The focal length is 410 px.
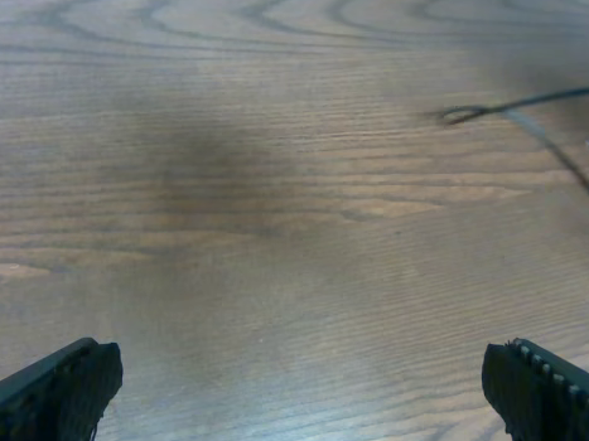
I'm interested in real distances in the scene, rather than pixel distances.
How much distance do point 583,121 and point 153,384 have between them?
52.5 centimetres

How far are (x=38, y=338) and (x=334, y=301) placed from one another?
0.224m

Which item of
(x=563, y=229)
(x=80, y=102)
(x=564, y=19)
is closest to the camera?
(x=80, y=102)

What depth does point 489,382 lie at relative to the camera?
94 millimetres

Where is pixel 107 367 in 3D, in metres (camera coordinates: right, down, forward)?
(-0.042, 0.033, 0.092)

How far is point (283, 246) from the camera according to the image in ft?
1.156

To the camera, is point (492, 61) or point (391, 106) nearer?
point (391, 106)

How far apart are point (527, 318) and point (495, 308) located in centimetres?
3.3

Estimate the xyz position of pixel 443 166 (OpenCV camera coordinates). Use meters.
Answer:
(0.150, -0.054, 0.409)

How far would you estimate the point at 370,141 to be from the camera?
40.5 centimetres

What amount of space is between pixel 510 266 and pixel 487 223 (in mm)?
45

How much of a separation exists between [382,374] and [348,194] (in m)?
0.159

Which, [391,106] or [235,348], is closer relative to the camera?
[235,348]

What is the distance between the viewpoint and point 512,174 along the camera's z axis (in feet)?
1.380

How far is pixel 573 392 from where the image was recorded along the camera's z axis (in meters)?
0.069

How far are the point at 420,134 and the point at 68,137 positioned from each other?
33.0 centimetres

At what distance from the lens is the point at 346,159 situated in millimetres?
393

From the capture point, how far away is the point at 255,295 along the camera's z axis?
0.335 m

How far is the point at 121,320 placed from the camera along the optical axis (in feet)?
1.023

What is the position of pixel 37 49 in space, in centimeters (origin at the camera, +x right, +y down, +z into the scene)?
(-23.7, -15.7, 37.9)

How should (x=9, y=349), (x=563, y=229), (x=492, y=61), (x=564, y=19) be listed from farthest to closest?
(x=564, y=19) > (x=492, y=61) > (x=563, y=229) > (x=9, y=349)

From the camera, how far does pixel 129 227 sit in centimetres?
33.7

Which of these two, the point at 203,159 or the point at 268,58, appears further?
the point at 268,58
